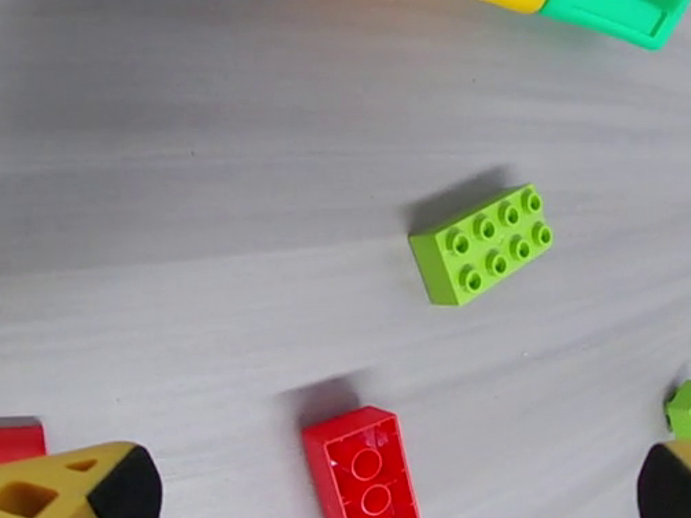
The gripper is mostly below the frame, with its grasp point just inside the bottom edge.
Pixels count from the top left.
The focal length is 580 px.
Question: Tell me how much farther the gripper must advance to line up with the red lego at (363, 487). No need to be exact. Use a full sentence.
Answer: Depth-wise, along the approach, the red lego at (363, 487) lies in front of the fingers by 7 cm.

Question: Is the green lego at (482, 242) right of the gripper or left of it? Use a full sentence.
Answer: The lateral correction needed for the green lego at (482, 242) is to the right.

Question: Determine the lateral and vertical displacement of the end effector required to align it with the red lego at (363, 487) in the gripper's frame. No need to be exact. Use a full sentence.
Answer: The alignment correction needed for the red lego at (363, 487) in the gripper's own frame is 1 cm to the left and 10 cm down.

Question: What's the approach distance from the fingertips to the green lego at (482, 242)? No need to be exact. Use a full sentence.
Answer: Only counting the approach direction, the green lego at (482, 242) is forward of the fingertip plane by 15 cm.

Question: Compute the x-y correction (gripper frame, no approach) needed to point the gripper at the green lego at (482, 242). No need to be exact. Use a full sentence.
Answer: The alignment correction needed for the green lego at (482, 242) in the gripper's frame is 4 cm to the right and 4 cm down.

